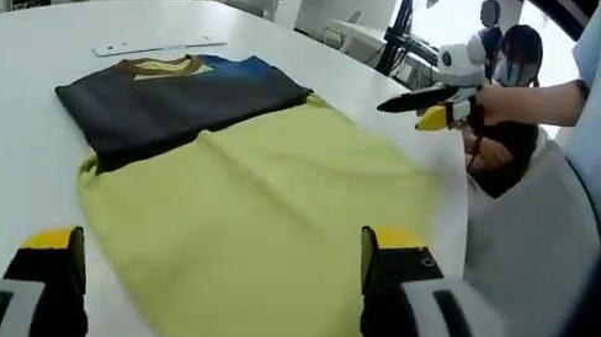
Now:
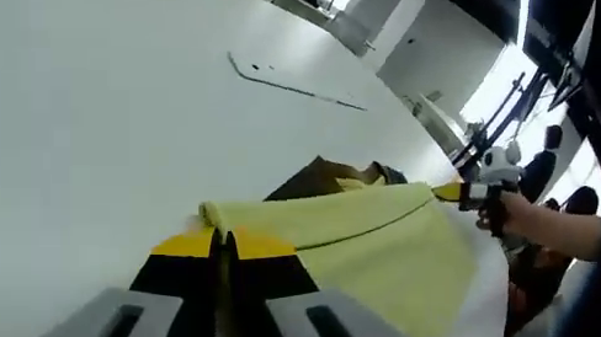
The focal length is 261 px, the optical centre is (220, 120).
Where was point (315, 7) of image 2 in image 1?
out of view
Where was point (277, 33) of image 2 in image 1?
[143, 20]
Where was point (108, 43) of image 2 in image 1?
[15, 71]
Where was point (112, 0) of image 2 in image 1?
[14, 47]
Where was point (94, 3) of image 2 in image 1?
[3, 53]
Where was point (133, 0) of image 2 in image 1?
[28, 42]
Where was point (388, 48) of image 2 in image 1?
out of view
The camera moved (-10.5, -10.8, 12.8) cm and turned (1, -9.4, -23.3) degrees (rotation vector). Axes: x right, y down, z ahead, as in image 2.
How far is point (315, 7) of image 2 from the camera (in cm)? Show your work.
In image 1: out of view, so can't triangulate
Depth by eye ≈ 251.3 cm
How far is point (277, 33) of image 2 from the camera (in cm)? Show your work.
In image 1: (143, 20)
Lens distortion: too large to triangulate
Depth by eye ≈ 53.2 cm
